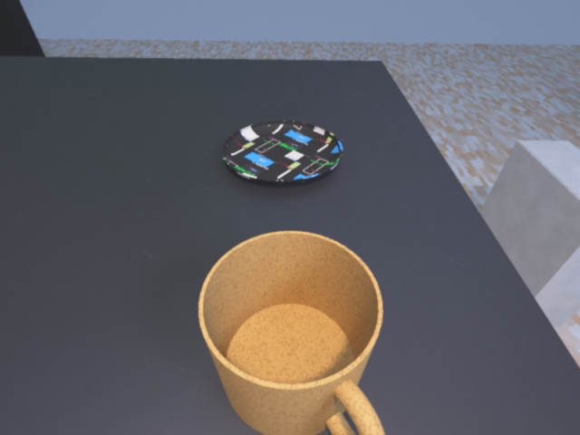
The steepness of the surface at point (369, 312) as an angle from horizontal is 89°.
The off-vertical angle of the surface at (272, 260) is 1°.
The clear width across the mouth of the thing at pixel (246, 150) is 5.6 inches.
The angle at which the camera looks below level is 41°.
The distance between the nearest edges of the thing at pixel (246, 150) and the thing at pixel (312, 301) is 5.5 inches.
